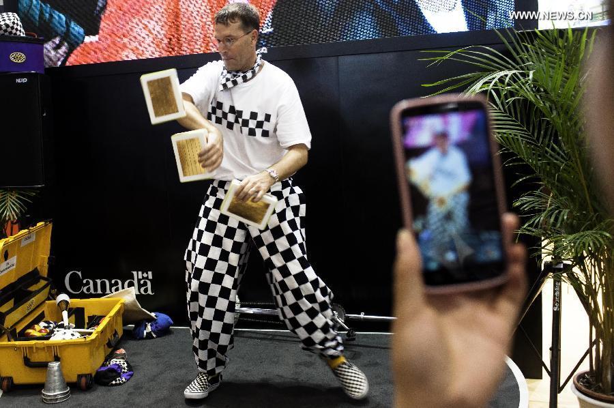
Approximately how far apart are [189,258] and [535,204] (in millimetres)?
1605

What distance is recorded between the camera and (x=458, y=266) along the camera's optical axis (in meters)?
0.70

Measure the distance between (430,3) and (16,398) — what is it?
3.29 meters

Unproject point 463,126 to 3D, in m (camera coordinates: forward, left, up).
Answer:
(0.76, -0.19, 0.09)

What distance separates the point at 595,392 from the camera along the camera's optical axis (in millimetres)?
2639

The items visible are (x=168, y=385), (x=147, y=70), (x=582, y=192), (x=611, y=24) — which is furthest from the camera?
(x=147, y=70)

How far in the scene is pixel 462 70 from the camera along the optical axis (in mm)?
3443

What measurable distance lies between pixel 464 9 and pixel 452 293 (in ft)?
12.2

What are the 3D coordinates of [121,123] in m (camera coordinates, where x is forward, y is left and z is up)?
(3.93, 1.17, 0.51)

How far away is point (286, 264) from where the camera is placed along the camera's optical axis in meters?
2.72

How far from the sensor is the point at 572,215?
2.59 meters

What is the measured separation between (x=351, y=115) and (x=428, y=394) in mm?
3142

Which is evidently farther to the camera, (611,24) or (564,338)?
(564,338)

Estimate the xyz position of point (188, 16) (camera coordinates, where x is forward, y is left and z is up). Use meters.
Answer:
(4.25, 0.81, 1.28)

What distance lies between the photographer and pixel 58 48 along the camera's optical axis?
4445 mm

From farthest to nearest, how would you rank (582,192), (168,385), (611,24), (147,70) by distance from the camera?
(147,70), (168,385), (582,192), (611,24)

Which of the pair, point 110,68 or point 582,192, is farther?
point 110,68

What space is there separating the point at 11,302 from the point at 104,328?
1.84 feet

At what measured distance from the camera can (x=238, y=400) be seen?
289cm

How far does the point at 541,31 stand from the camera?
9.27 ft

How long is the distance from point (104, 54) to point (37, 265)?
165cm

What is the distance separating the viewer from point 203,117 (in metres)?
2.68

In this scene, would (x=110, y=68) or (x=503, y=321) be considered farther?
(x=110, y=68)
